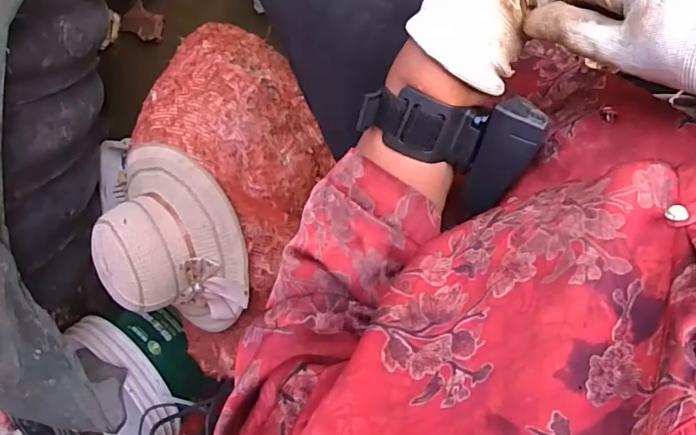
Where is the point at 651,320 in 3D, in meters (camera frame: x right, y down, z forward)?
(0.113, 0.045, 0.176)

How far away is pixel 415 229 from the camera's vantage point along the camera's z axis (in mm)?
300

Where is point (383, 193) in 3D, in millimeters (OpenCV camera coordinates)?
(20, -14, 297)

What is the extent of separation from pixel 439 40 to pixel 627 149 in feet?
0.420

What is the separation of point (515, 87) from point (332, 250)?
0.608 ft

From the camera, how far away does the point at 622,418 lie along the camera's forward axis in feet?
0.513

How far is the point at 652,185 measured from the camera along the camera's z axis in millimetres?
208

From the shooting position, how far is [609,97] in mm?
298

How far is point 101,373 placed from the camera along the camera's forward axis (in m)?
0.875

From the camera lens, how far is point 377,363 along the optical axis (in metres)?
0.219

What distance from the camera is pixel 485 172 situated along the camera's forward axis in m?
0.298

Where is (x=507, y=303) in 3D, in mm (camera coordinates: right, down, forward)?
(63, 36, 204)

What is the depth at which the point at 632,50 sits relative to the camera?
223 mm

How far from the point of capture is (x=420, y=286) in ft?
0.823
